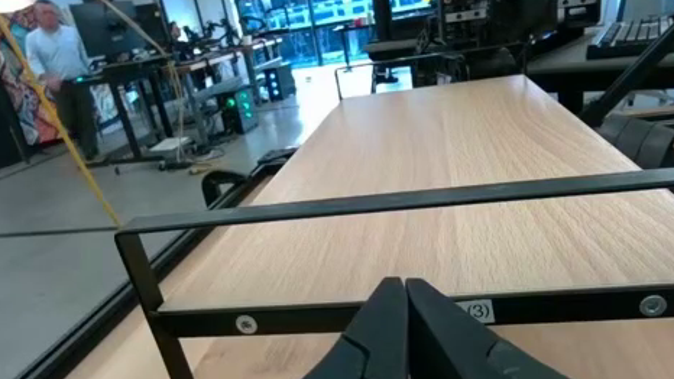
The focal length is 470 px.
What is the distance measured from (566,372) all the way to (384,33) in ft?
3.607

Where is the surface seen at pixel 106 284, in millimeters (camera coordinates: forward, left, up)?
(2517, 1218, -505)

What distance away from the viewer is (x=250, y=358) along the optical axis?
0.364 metres

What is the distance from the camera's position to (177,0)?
5.017 m

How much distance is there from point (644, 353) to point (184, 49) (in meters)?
4.849

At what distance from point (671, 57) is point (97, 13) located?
14.836 ft

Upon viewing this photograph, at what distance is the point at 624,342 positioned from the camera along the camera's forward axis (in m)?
0.305

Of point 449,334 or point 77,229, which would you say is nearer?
point 449,334

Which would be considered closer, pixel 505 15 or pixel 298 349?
pixel 298 349

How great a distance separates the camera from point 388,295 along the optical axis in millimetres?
93

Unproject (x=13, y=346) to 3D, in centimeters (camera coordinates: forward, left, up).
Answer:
(211.2, 143.5, -70.0)

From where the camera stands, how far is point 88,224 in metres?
3.394

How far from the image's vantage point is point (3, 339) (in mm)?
2181

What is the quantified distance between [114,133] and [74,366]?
17.731 ft

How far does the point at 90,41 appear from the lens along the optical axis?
13.659 feet

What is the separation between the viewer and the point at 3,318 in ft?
7.717

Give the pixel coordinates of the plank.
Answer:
[473, 248]

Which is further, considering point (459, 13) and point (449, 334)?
point (459, 13)
